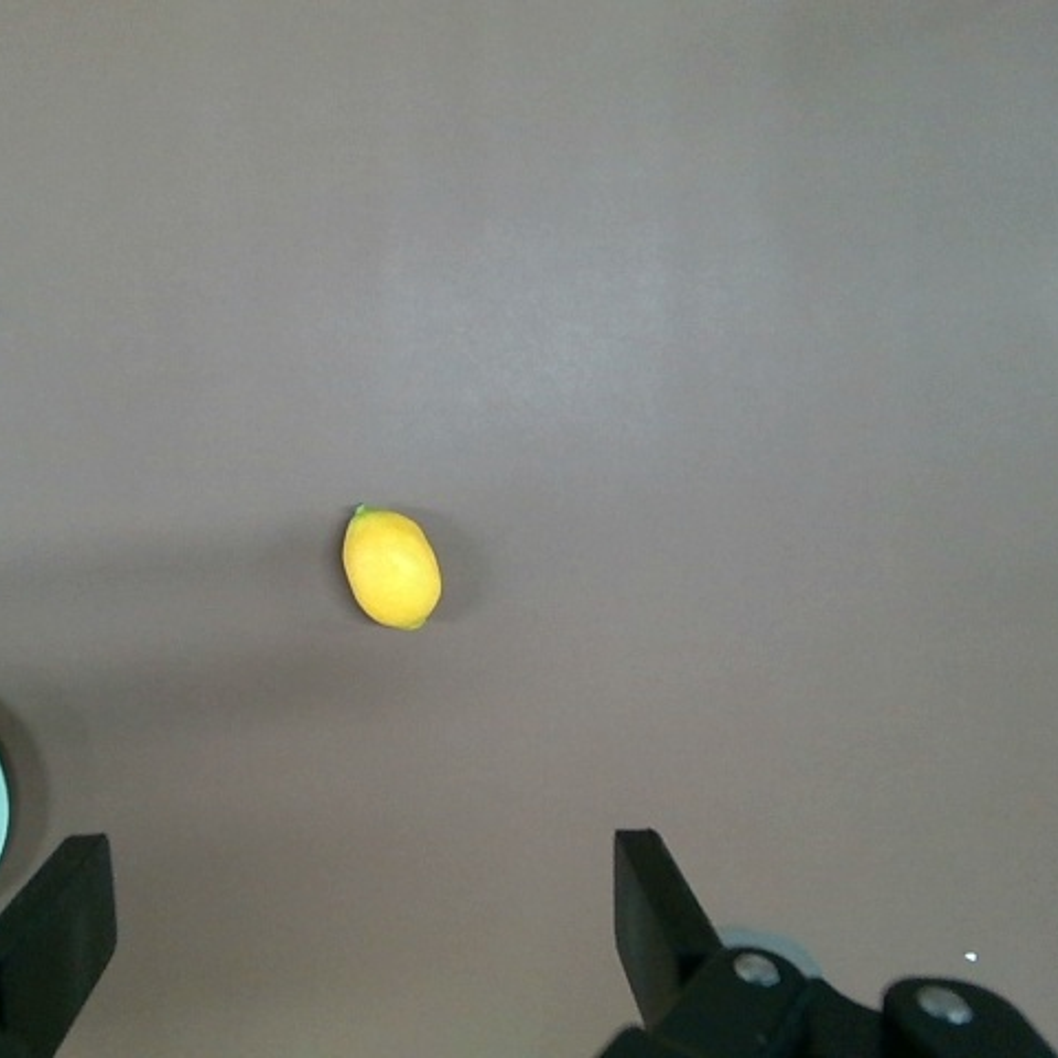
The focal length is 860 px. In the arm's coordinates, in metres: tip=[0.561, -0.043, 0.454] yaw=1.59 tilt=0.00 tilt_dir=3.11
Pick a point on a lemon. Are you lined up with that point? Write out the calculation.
Lemon: at (389, 560)
Going straight down, the gripper lands at: (399, 553)
Gap right in the image ≈ -0.007 m
Gap up in the image ≈ -0.005 m
Image right, in the arm's axes = (cos(yaw), sin(yaw)) = (cos(1.59), sin(1.59)) = (-0.019, 1.000)
Image up, in the arm's axes = (-sin(yaw), cos(yaw)) = (-1.000, -0.019)
Move = gap right × image right + gap up × image up = -0.007 × (-0.019, 1.000) + (-0.005) × (-1.000, -0.019) = (0.005, -0.007) m
New position = tip + move = (0.561, -0.043) + (0.005, -0.007) = (0.566, -0.050) m
Length of the move = √(0.005² + (-0.007)²) = 0.009 m
Lined up (within 0.02 m)? 0.009 < 0.02, so yes
